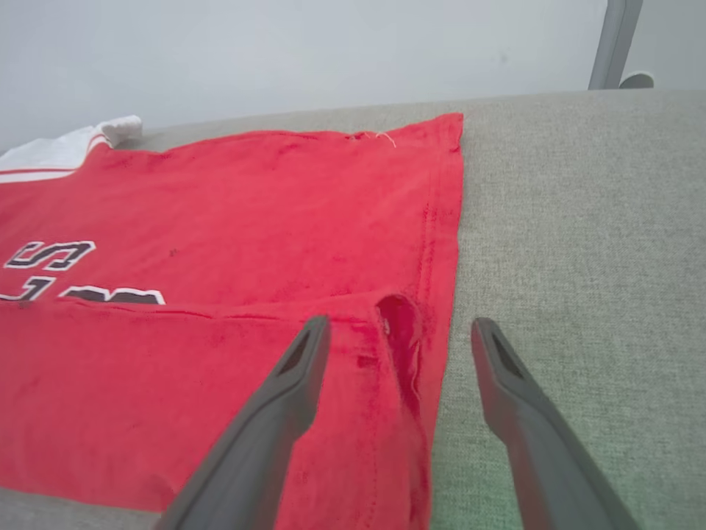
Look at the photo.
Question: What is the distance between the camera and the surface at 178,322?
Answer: I'd say 7.2 inches.

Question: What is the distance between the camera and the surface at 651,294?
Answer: I'd say 5.8 inches.

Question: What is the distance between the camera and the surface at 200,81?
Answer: I'd say 20.4 inches.

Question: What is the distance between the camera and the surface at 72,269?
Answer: I'd say 9.3 inches.

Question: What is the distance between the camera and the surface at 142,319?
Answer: I'd say 7.4 inches.

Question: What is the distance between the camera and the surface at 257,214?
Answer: I'd say 9.1 inches.

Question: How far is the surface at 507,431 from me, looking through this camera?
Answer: 3.0 inches.

